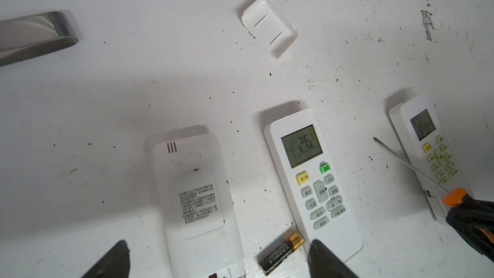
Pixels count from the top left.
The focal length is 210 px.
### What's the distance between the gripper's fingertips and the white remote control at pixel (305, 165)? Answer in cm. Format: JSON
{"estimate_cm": 12.0}

